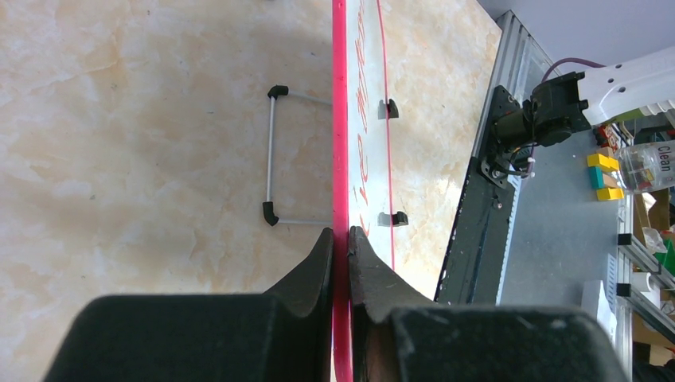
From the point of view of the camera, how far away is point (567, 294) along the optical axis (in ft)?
2.142

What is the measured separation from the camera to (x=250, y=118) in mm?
370

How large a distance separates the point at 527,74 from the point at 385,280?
787 mm

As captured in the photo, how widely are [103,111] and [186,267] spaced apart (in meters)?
0.155

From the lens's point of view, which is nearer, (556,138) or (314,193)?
(314,193)

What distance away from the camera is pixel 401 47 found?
0.526 meters

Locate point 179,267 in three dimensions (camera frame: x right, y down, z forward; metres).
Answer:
(-0.147, 0.068, 0.307)

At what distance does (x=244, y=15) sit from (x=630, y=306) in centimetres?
98.3

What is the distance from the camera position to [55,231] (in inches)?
10.45

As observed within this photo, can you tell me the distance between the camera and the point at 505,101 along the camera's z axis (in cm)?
64.3

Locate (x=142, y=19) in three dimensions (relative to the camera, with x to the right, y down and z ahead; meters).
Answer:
(-0.194, -0.166, 0.329)

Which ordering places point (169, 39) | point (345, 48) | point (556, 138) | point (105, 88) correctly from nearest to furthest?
1. point (345, 48)
2. point (105, 88)
3. point (169, 39)
4. point (556, 138)

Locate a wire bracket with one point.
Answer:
(271, 155)

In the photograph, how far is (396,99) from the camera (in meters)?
0.498

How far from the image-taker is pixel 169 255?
305 mm

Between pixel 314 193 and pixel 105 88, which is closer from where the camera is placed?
pixel 105 88

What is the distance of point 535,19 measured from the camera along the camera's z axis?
2.405 feet

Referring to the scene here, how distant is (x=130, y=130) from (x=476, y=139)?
50.5 cm
